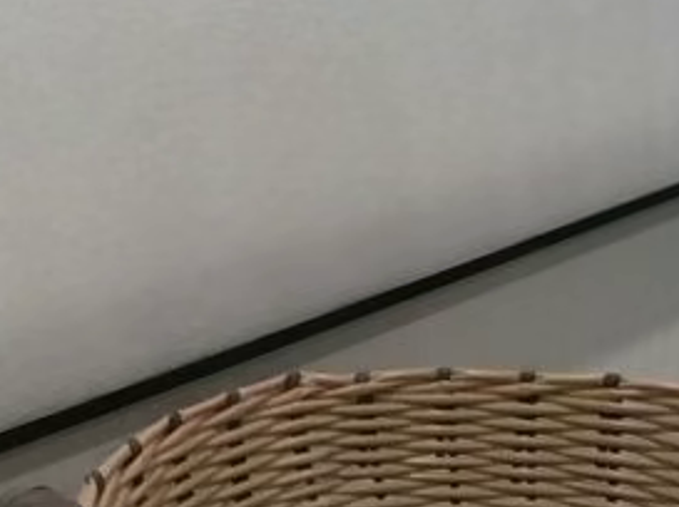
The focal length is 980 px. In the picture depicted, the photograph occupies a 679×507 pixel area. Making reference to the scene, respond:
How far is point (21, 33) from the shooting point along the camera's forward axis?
497mm

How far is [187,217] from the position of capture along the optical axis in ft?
1.86

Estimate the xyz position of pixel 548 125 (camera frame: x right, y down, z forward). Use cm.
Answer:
(15.3, -9.4, 76.7)

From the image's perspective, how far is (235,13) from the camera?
57.9 centimetres

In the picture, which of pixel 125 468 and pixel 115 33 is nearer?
pixel 125 468

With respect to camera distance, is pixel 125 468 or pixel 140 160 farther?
pixel 140 160

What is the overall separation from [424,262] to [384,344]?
63 millimetres

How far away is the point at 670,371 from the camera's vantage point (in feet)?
3.04

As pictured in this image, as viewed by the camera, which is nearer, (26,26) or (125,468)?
(125,468)

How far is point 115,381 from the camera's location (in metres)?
0.54

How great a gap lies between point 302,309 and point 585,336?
1.029ft

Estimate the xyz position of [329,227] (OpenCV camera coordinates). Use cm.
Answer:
(-0.8, -1.6, 63.8)

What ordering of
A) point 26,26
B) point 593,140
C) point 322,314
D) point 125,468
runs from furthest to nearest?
point 593,140 → point 322,314 → point 26,26 → point 125,468

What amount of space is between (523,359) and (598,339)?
0.306ft

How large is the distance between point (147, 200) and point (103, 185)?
0.098 feet

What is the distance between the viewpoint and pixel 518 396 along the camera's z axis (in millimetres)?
430

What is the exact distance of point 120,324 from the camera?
541mm

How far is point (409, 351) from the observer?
0.71 m

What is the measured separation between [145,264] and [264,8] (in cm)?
17.0

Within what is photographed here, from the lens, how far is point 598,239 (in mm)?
835

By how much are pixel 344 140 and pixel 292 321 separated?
0.12 m

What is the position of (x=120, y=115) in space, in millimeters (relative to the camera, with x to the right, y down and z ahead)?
(-121, -76, 537)

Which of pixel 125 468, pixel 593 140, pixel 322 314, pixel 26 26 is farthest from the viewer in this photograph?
pixel 593 140
